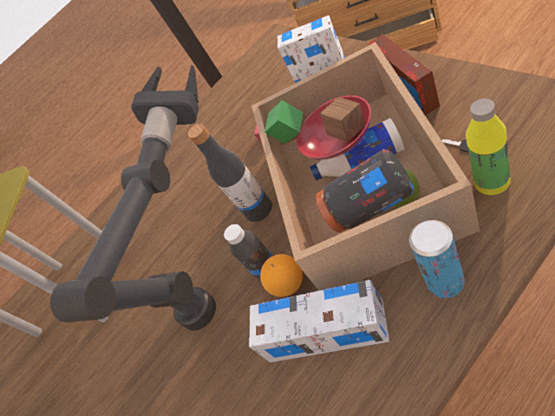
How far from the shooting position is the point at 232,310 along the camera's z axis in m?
0.824

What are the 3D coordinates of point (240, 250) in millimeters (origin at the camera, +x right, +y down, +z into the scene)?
(-60, 68, 769)

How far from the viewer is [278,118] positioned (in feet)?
2.735

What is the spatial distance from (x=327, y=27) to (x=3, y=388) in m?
0.941

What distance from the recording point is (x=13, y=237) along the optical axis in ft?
3.246

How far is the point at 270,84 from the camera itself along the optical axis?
3.771 feet

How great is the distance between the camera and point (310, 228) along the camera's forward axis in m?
0.851

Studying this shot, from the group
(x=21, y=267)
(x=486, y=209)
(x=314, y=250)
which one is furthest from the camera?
(x=21, y=267)

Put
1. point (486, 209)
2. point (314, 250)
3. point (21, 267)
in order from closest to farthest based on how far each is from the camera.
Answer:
point (314, 250), point (486, 209), point (21, 267)

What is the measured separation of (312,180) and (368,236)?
26.6 centimetres

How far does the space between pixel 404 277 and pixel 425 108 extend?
336mm

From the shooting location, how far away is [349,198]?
0.702m

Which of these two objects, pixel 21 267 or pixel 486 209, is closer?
pixel 486 209

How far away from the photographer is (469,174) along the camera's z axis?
0.780m

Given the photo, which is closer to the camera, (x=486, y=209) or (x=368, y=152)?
(x=486, y=209)

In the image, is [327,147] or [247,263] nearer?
[247,263]

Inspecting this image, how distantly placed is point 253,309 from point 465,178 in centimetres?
35.6

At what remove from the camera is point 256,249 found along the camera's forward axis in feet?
2.558

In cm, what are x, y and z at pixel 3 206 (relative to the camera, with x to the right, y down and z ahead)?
(-45.7, -0.2, 79.1)

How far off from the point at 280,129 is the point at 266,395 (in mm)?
445

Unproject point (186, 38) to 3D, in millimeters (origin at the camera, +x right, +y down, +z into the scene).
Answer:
(-394, -737, 2066)

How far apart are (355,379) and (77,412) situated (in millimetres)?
507

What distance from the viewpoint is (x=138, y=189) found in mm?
739
